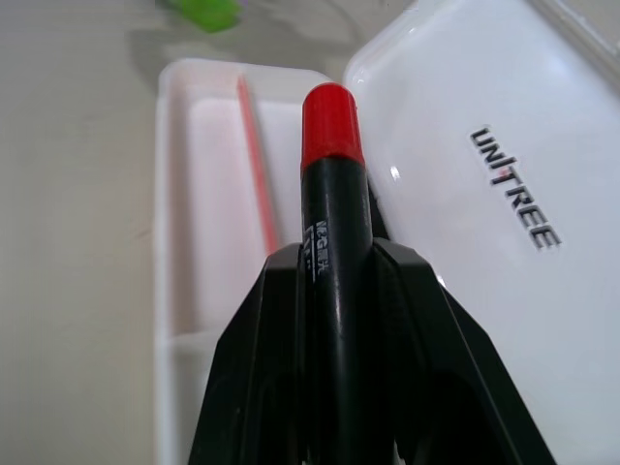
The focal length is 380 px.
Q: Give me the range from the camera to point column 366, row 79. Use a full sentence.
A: The distance from the camera to point column 366, row 79 is 199 millimeters.
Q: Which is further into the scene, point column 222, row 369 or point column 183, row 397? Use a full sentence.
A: Checking point column 222, row 369 against point column 183, row 397, the farther from the camera turns out to be point column 183, row 397.
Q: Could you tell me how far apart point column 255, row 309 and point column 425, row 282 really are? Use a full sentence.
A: distance from point column 255, row 309 to point column 425, row 282 is roughly 32 millimeters
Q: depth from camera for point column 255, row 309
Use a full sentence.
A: In this image, the depth of point column 255, row 309 is roughly 69 millimeters.
